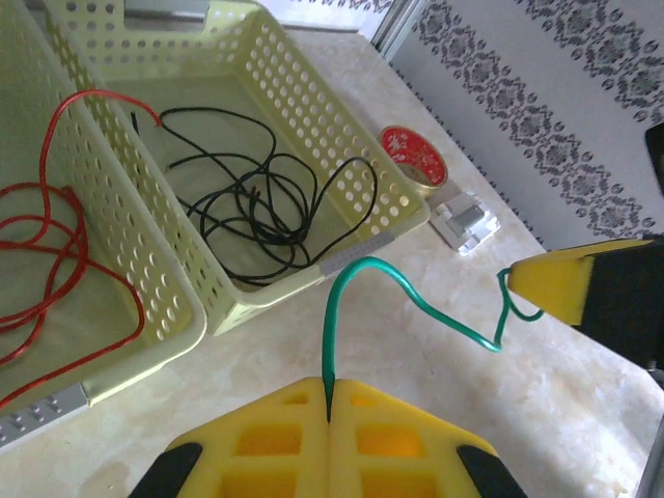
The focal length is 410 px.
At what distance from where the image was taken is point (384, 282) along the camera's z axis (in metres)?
0.405

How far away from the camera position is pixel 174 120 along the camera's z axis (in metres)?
0.391

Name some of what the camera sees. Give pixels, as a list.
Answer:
- red cable (62, 233)
- green cable (332, 332)

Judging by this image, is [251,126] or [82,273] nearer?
[82,273]

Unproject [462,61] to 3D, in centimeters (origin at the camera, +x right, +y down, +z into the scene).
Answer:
(22.7, -31.5, 67.0)

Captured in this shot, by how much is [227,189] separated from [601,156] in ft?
1.714

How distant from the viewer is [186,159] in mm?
364

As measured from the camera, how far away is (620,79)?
52.7cm

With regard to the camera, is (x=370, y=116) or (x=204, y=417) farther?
(x=370, y=116)

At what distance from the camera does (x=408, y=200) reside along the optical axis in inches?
14.69

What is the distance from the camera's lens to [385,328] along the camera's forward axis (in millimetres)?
376

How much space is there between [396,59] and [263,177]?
1.627 feet

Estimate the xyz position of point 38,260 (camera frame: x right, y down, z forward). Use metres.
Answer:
(-0.190, 0.006, 0.269)

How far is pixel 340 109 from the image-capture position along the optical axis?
391 millimetres

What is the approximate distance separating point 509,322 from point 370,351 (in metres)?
0.199

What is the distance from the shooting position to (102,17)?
333 mm

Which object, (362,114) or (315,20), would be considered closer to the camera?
(362,114)

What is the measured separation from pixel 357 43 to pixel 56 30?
0.499 m
